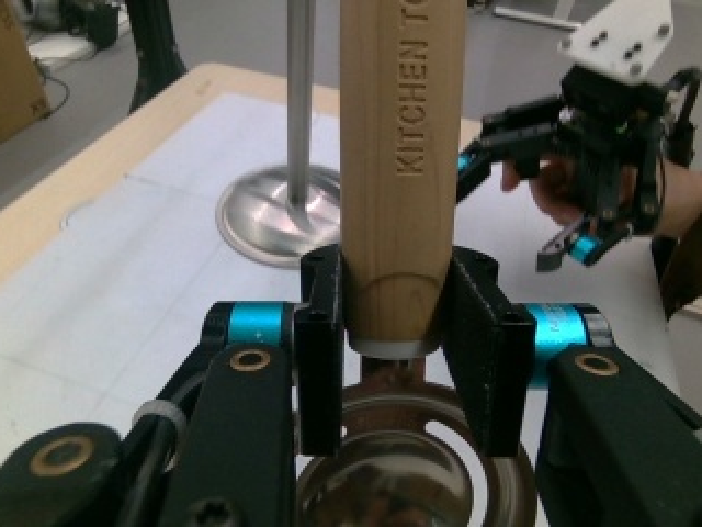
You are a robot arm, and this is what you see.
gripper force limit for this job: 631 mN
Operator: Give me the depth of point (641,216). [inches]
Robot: Approximately 11.0 in
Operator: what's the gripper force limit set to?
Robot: the gripper force limit is set to 631 mN.
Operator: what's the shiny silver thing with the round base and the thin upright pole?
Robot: a metal stand
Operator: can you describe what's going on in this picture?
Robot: a black gripper with blue bits is holding a wooden-handled kitchen tool over a table covered with white sheets. behind it there's a metal stand with a round base, and someone's hand is at another black gripper device on the right.
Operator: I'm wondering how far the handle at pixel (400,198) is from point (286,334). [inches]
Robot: Approximately 1.3 in
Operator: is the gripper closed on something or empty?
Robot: closed on something
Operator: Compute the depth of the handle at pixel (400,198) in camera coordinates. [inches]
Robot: Approximately 3.5 in
